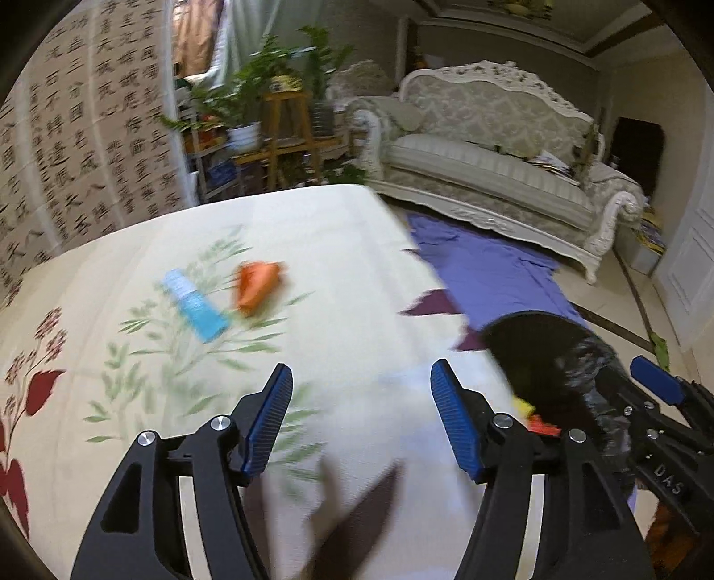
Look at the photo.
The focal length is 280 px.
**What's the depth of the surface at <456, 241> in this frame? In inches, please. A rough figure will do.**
57 in from the camera.

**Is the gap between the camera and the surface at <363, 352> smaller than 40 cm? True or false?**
True

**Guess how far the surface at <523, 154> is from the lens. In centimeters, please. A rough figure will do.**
The depth is 150 cm.

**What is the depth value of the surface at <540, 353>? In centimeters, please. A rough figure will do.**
Estimated at 31 cm.

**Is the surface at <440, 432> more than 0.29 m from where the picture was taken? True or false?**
False

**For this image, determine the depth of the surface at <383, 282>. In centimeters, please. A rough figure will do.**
It's about 22 cm away.

